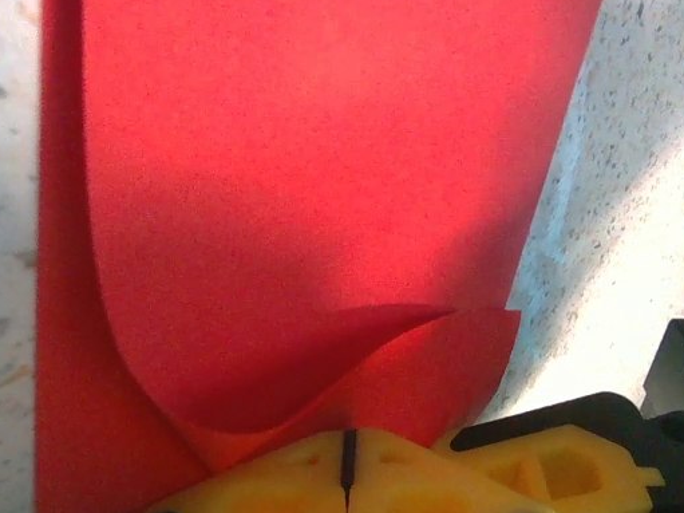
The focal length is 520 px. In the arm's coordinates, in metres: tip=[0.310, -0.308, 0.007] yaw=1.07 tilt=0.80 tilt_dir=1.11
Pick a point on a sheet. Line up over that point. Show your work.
Sheet: at (313, 146)
Where the gripper would land: (339, 452)
Offset right in the image ≈ -0.005 m
Offset up in the image ≈ 0.055 m
Image right, in the arm's axes = (cos(yaw), sin(yaw)) = (cos(1.07), sin(1.07)) = (0.480, 0.877)
Image up, in the arm's axes = (-sin(yaw), cos(yaw)) = (-0.877, 0.480)
Move = offset right * image right + offset up * image up = -0.005 * (0.480, 0.877) + 0.055 * (-0.877, 0.480) = (-0.051, 0.022) m
Target = tip + move = (0.310, -0.308) + (-0.051, 0.022) = (0.259, -0.286) m
Distance to move = sqrt((-0.051)^2 + 0.022^2) = 0.056 m
Lined up to begin with (within 0.02 m)? 0.056 >= 0.02, so no
